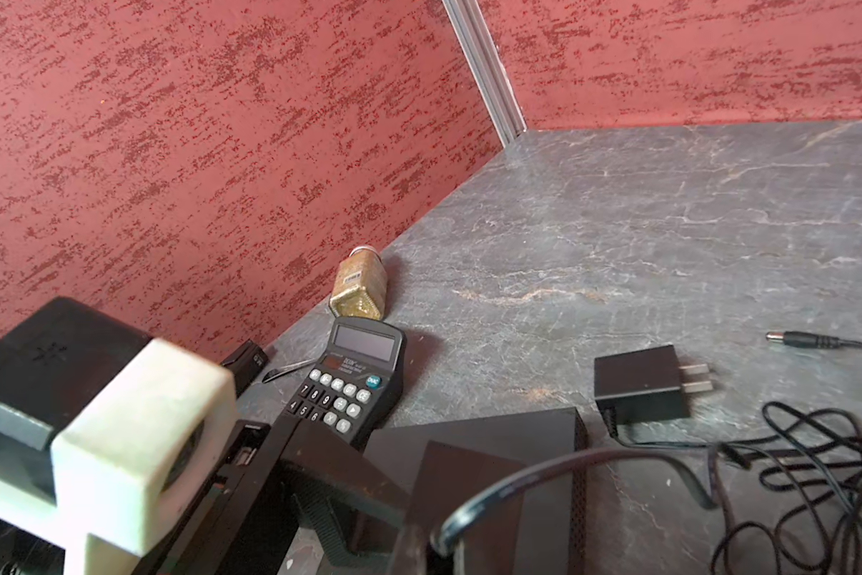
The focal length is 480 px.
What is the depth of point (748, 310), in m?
0.319
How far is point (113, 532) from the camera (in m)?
0.097
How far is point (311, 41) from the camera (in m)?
0.663
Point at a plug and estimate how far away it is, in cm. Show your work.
Pixel: (642, 383)
Edge pixels: (594, 390), (705, 378)
Span in pixels = √((705 - 594)² + (390 - 378)²) = 112 px
Physical span ≈ 7.1 cm
Depth = focal length × physical span / span in pixels = 480 × 7.1 / 112 = 30.4 cm
